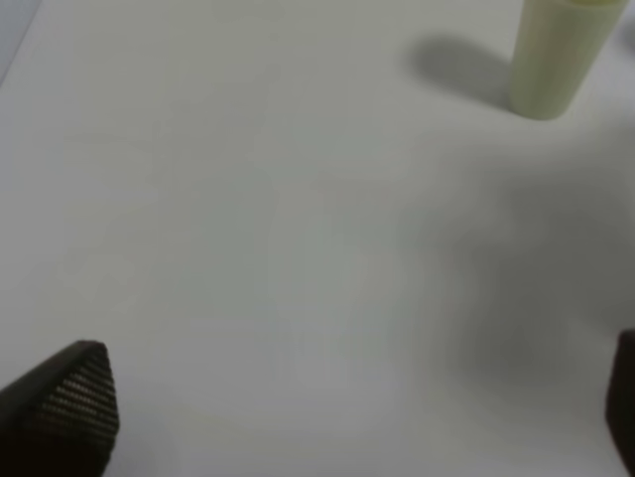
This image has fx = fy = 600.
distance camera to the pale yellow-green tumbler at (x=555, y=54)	395 millimeters
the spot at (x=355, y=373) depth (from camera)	337 millimeters
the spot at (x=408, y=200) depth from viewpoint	416 millimeters
